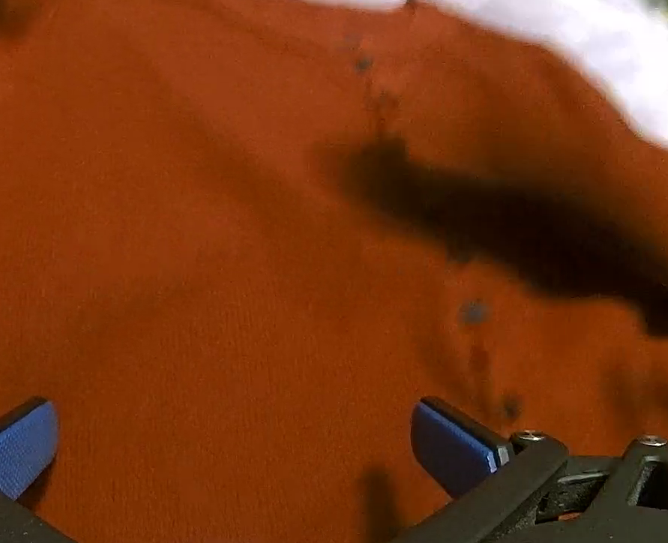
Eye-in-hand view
> Where in the image do you see the rust-red cardigan, and how far from the camera (in millimeters)? Answer unknown if you can't see it.
(154, 236), 178 mm
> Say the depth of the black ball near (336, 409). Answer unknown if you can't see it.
unknown
